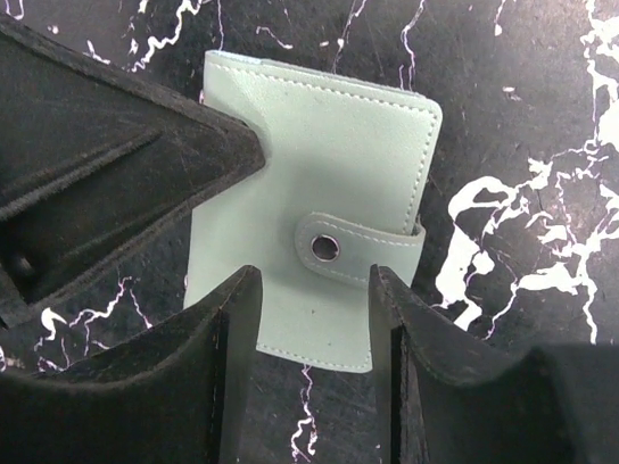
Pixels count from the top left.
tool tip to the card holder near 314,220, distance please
about 1.1 inches
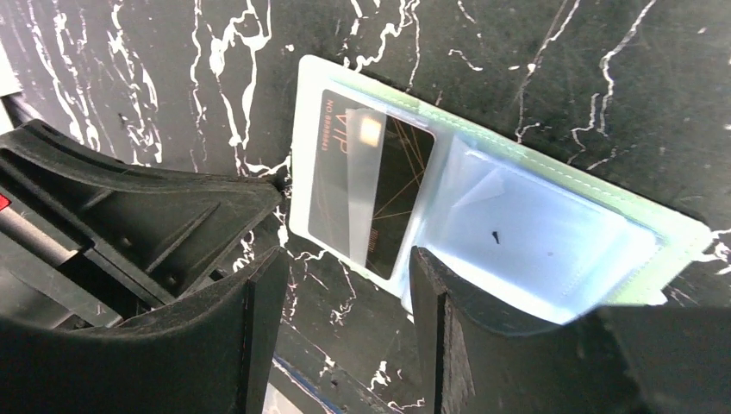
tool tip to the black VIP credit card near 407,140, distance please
about 2.0 inches
